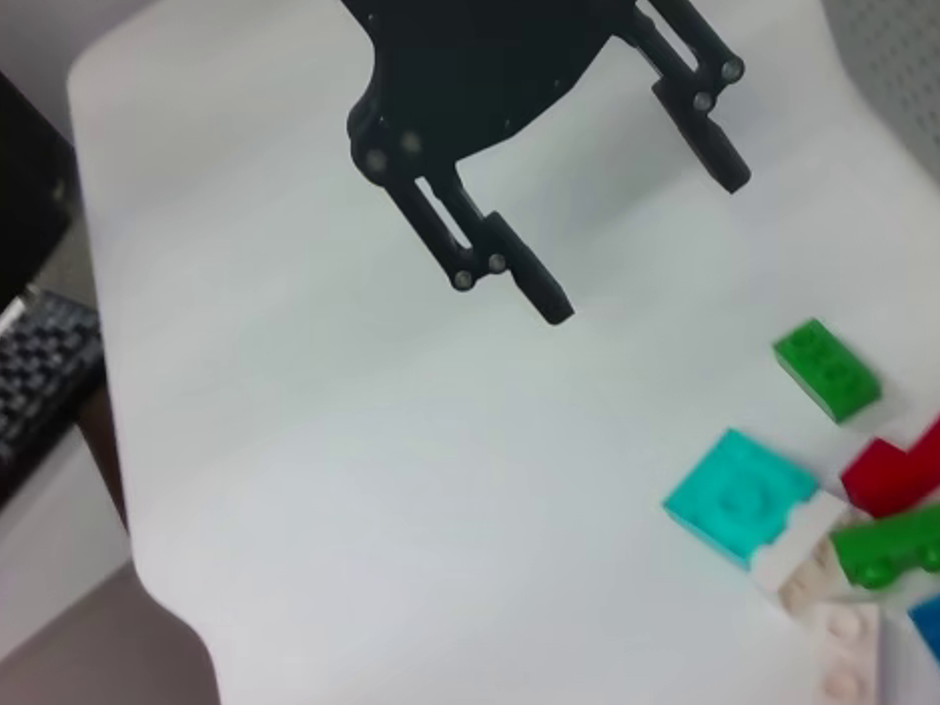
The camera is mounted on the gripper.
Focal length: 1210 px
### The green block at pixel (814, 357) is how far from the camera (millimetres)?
Approx. 363 mm.

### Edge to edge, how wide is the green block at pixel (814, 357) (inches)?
Approx. 0.7 in.

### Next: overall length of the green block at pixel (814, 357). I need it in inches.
Approx. 1.2 in.

